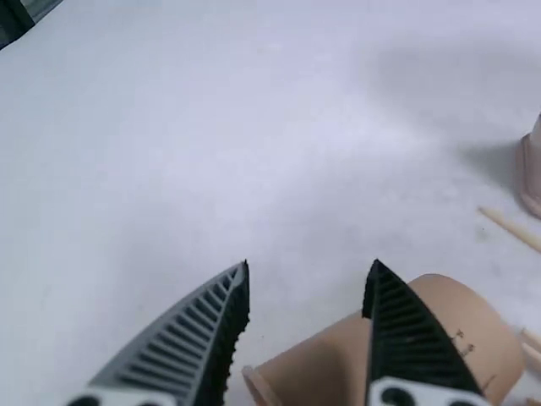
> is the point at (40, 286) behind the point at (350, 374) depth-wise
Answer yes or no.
yes
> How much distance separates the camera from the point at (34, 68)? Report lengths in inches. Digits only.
14.6
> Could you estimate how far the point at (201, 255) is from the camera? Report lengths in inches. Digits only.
8.9
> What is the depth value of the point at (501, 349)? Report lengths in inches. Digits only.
5.2
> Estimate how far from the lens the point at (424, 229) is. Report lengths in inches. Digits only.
8.5
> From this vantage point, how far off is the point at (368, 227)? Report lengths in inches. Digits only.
8.7
